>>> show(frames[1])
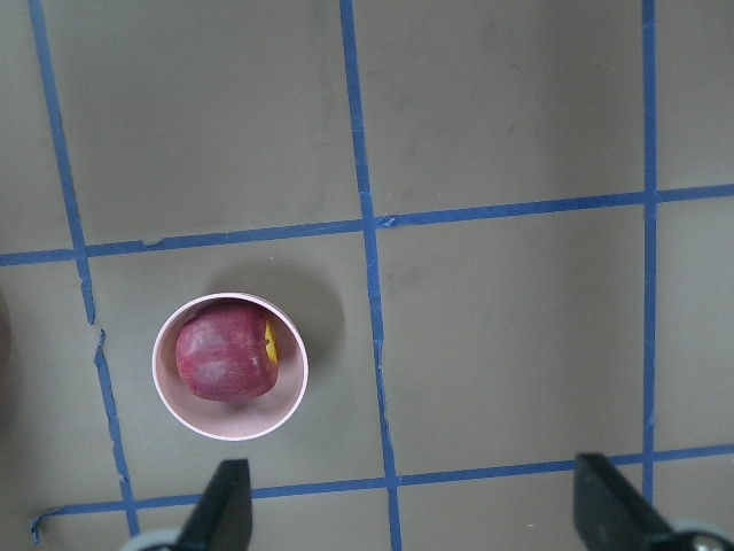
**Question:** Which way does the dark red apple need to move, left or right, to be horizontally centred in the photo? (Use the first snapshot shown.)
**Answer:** right

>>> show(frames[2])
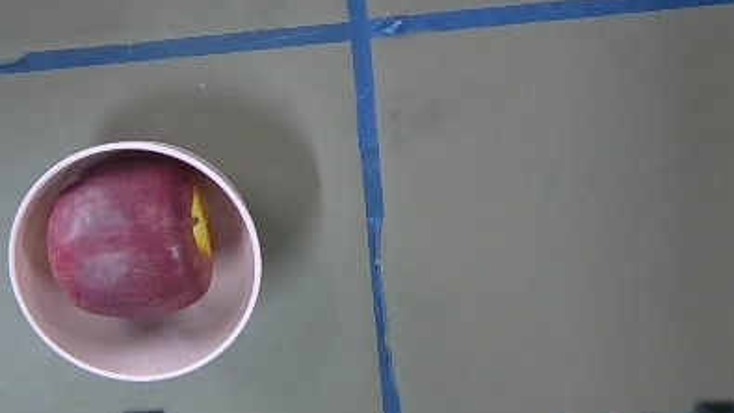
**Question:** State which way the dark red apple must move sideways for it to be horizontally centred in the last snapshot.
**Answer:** right

